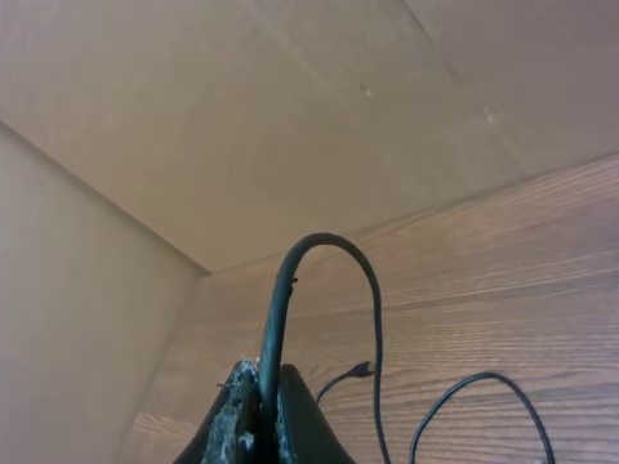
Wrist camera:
Pixel x=382, y=291 has a depth from the camera of 64 cm.
The estimated depth of pixel x=370, y=166 from the camera is 64 cm.
From where the picture was taken, pixel x=98, y=187 is about 95 cm away.
Measured from the camera, the closer of pixel x=533, y=114 and pixel x=206, y=261 is pixel x=533, y=114.
Of pixel x=139, y=279 and pixel x=586, y=316, the one in front from the camera's view is pixel x=586, y=316.
The distance from pixel x=98, y=187 to pixel x=533, y=114 is 88 cm.
A string stretched from pixel x=382, y=291 to pixel x=586, y=316 would measure 27 cm.
